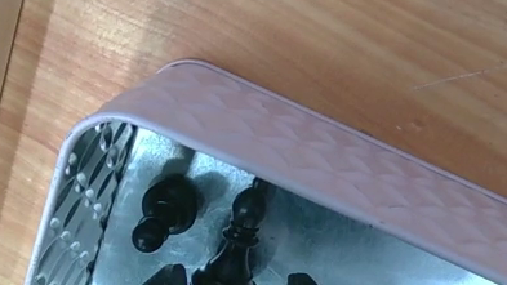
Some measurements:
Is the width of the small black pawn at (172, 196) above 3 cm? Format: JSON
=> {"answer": false}
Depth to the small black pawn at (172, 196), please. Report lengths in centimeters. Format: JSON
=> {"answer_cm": 15.2}
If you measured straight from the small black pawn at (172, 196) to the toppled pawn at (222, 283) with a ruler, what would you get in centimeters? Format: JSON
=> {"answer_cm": 2.7}
